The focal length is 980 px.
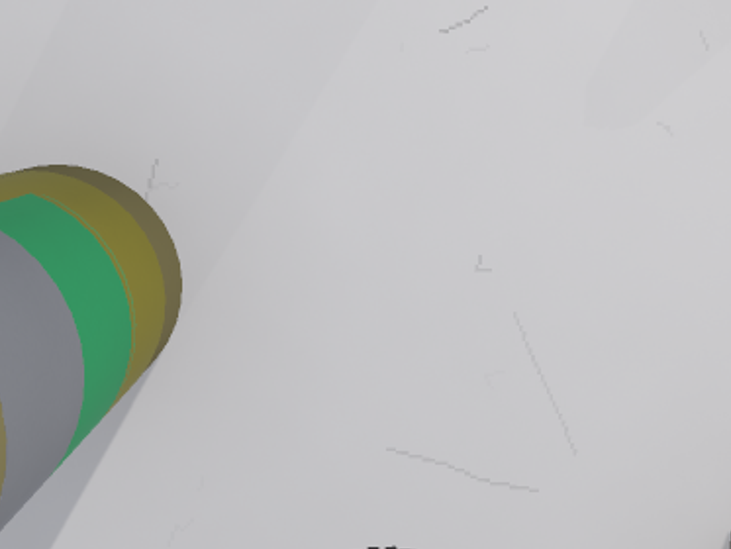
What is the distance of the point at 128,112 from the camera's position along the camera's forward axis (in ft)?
0.685

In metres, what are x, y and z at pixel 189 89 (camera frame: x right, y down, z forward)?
(-0.037, -0.039, 0.207)

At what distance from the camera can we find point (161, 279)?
0.199 meters

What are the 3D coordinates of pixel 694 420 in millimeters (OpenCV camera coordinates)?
(73, 32, 217)

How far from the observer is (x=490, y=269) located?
212 mm

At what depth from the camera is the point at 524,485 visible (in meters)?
0.221

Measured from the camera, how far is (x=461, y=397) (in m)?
0.218

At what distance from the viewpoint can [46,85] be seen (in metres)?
0.209

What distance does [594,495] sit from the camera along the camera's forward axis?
0.221 meters

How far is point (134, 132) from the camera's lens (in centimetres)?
21.0

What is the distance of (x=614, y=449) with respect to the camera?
0.718 feet
